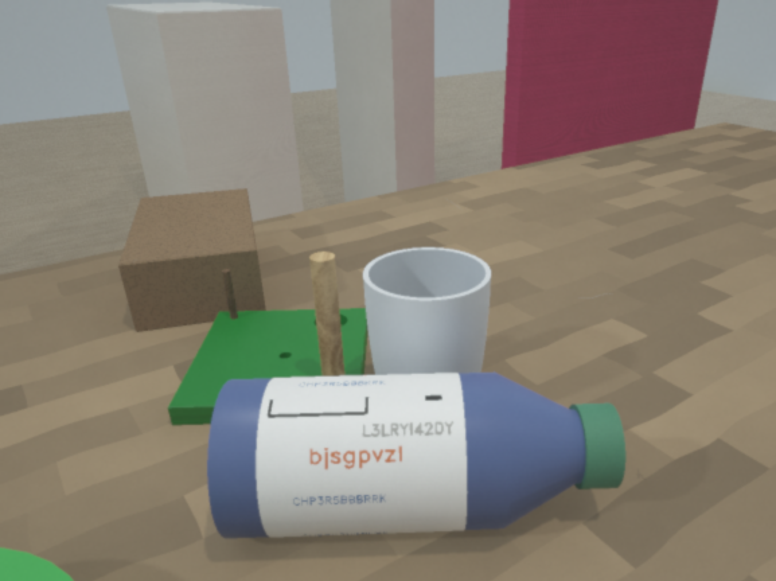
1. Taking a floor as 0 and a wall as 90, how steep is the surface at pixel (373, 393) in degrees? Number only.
4
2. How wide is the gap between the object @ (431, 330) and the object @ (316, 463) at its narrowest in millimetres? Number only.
8
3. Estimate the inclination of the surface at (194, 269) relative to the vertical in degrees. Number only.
0
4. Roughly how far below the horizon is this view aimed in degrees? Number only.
26
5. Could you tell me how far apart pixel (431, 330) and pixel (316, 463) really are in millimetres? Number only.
69
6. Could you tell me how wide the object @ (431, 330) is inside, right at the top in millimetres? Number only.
47
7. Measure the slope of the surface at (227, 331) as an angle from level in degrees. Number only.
0
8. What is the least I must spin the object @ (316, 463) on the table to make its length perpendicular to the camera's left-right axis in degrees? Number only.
88
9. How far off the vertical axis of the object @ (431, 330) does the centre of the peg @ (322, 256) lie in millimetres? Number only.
44
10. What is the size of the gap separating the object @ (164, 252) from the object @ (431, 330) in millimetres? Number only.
110
